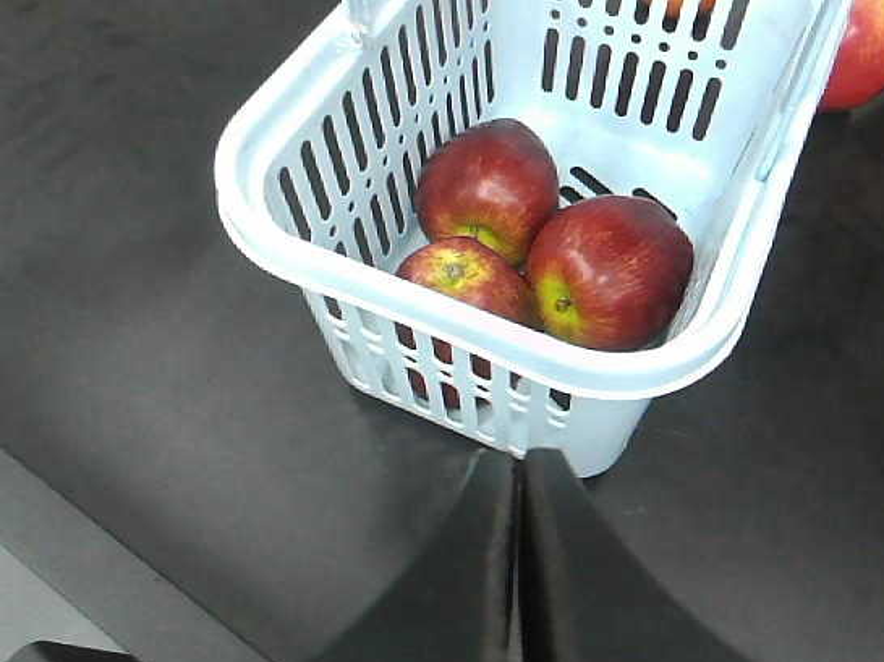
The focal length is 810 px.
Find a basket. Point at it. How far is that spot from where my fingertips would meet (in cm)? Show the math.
Where the fingertips would meet: at (512, 514), depth ≈ 12.0 cm
Basket: at (277, 206), depth ≈ 29.9 cm
Forward = object depth - fingertip depth = 29.9 - 12.0 = 17.9 cm
Right of the fingertips ≈ -8.6 cm
Down from the fingertips ≈ -7.0 cm
Distance = √(forward² + right² + down²) = √(17.9² + (-8.6)² + (-7.0)²) = 21.1 cm
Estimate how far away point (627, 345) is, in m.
0.369
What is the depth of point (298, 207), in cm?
34.3
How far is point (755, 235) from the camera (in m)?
0.273
